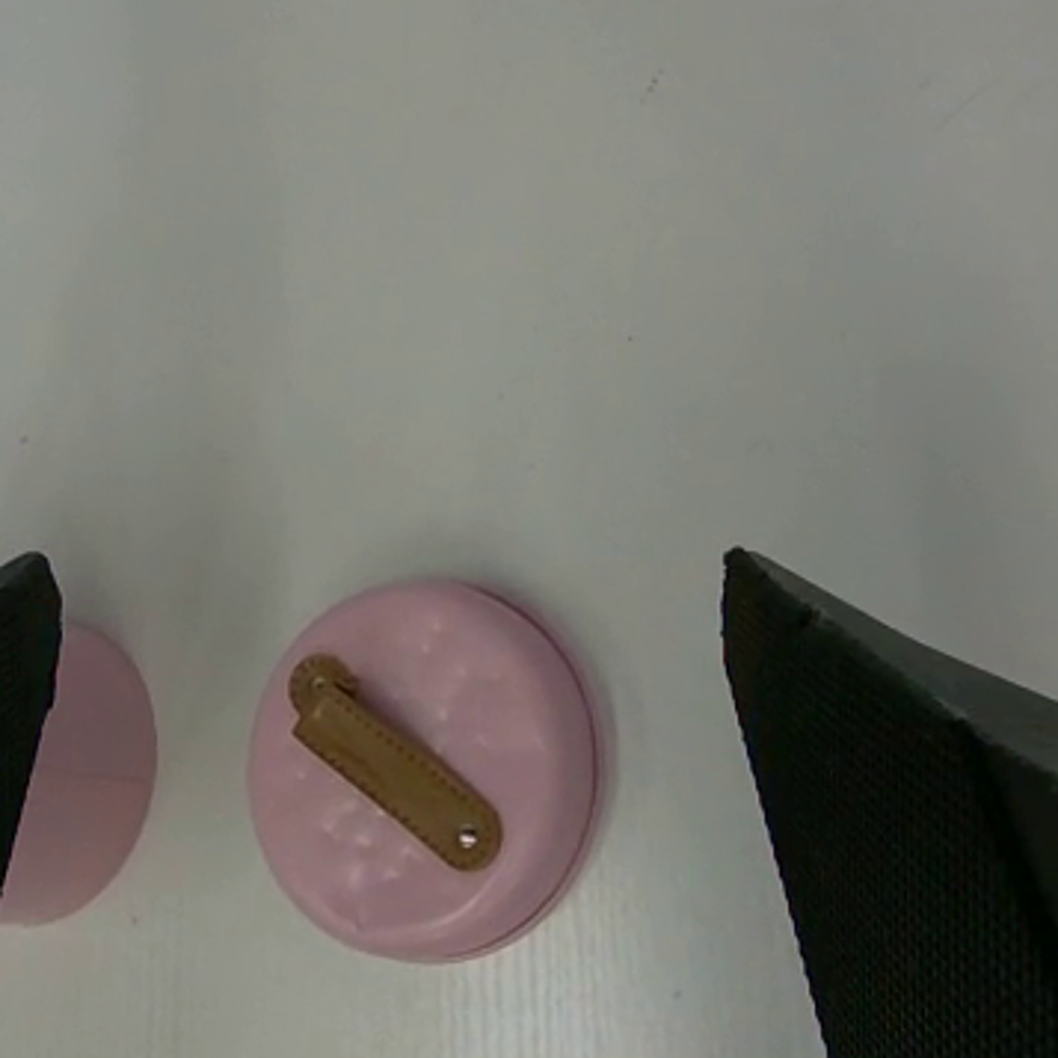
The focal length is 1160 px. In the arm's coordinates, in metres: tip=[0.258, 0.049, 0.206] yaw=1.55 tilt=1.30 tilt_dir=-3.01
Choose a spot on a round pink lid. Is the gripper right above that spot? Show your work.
Round pink lid: at (457, 668)
Where the gripper would land: (728, 739)
Error right in the picture ≈ -0.067 m
Error up in the picture ≈ 0.021 m
Picture right, in the arm's axes = (cos(yaw), sin(yaw)) = (cos(1.55), sin(1.55)) = (0.021, 1.000)
Picture up, in the arm's axes = (-sin(yaw), cos(yaw)) = (-1.000, 0.021)
Move = error right × picture right + error up × picture up = -0.067 × (0.021, 1.000) + 0.021 × (-1.000, 0.021) = (-0.022, -0.067) m
Goal = tip + move = (0.258, 0.049) + (-0.022, -0.067) = (0.236, -0.018) m
Distance to move = √((-0.022)² + (-0.067)²) = 0.071 m
Lined up (within 0.02 m)? 0.071 ≥ 0.02, so no
